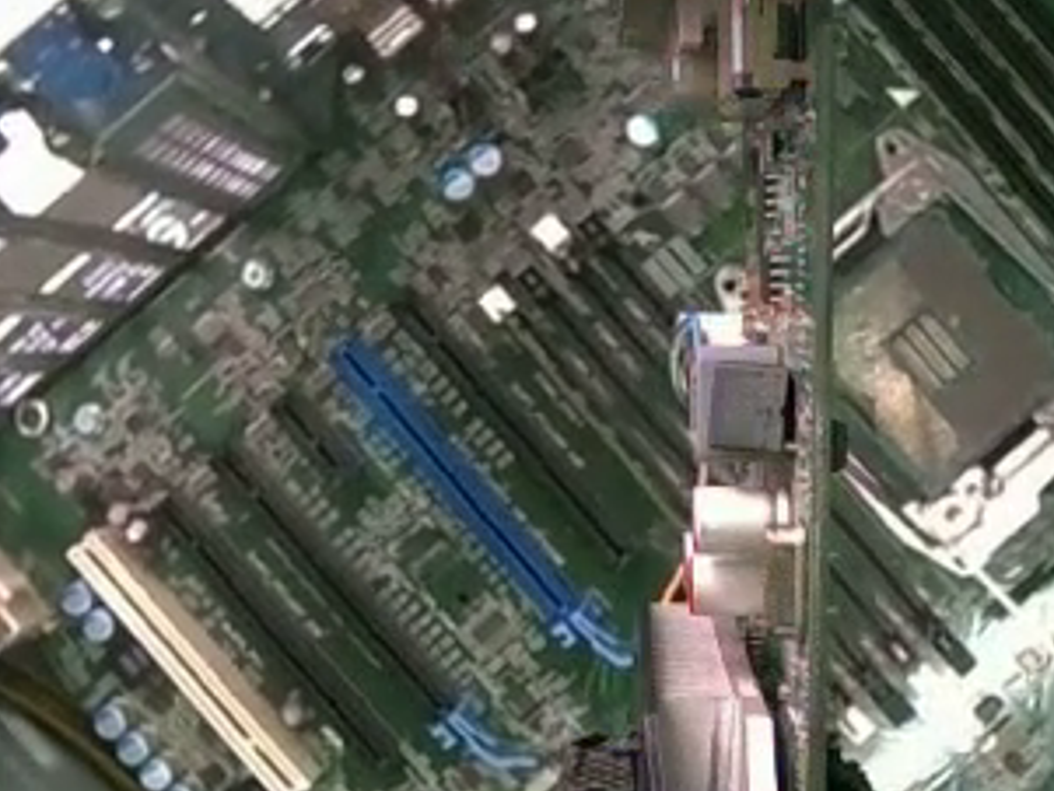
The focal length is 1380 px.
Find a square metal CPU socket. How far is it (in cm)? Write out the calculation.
Location: (950, 369)
Opposite edges: (866, 272), (1010, 443)
Span in pixels = sqrt((1010 - 866)^2 + (443 - 272)^2) = 224 px
True span: about 5.8 cm
Distance = focal length * true span / span in pixels = 1380 * 5.8 / 224 = 35.7 cm
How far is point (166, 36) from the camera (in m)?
0.258
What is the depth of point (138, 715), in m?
0.359
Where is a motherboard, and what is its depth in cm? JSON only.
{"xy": [344, 526], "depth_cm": 36.1}
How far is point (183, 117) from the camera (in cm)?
27.0
